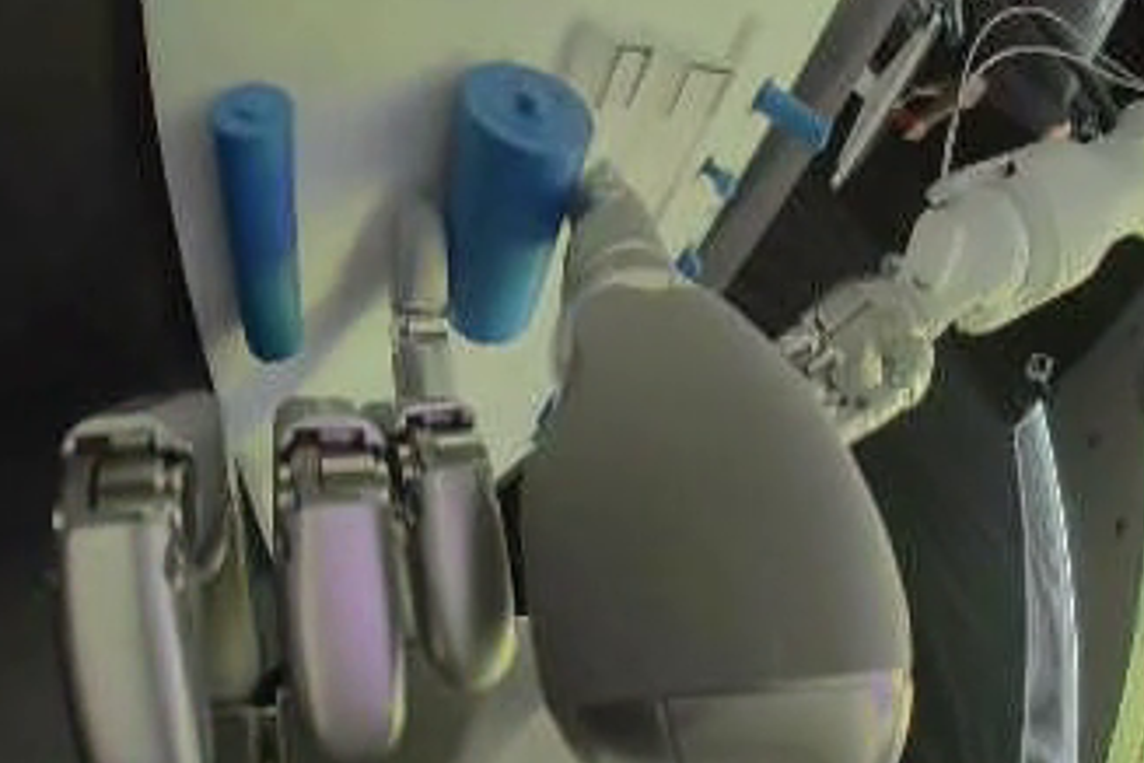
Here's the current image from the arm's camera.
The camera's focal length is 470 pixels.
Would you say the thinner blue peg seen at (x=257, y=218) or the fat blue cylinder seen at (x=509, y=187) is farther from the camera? The fat blue cylinder.
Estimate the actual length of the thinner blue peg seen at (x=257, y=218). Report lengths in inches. 1.8 inches.
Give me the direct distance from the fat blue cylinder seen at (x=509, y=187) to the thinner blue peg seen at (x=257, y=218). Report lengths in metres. 0.056 metres.
